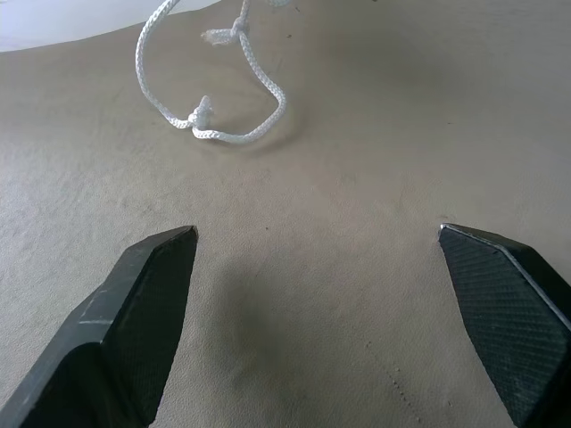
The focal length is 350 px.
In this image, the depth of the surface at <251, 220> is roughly 12 cm.
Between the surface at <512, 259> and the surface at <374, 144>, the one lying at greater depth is the surface at <374, 144>.
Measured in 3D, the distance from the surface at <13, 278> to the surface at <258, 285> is 7 cm.
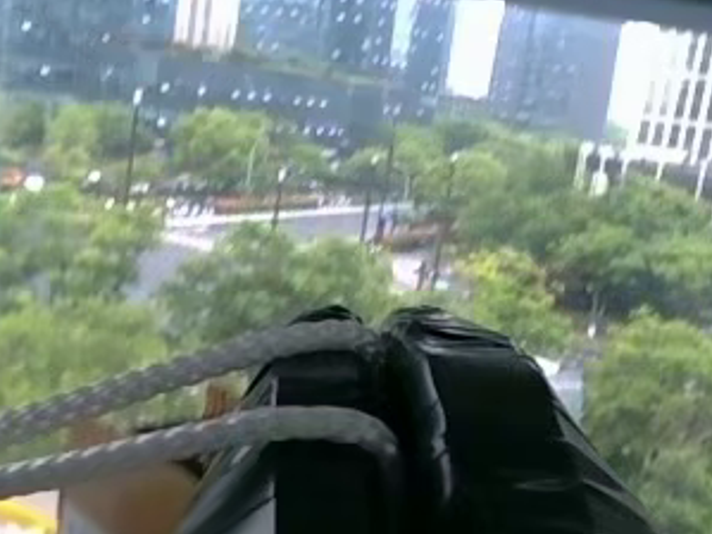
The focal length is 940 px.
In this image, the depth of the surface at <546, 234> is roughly 89 cm.
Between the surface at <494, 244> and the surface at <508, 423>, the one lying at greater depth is the surface at <494, 244>.
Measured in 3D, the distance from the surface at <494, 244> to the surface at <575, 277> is 9 cm.
